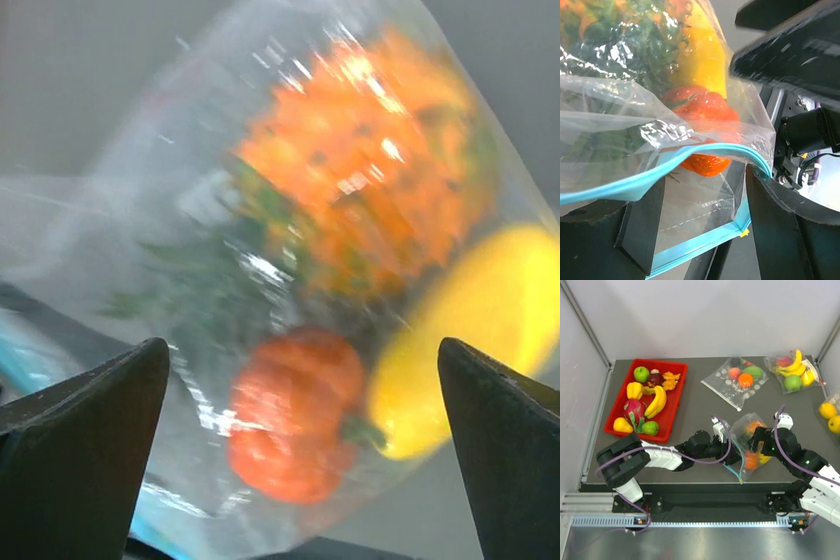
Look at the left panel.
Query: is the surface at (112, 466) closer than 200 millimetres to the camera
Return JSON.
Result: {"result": true}
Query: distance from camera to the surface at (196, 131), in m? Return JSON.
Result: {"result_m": 0.301}
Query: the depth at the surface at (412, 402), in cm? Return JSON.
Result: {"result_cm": 20.2}
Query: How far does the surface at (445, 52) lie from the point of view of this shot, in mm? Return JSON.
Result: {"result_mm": 241}
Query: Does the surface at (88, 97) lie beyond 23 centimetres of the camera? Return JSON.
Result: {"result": true}
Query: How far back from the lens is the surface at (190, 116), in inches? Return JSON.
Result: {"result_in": 11.9}
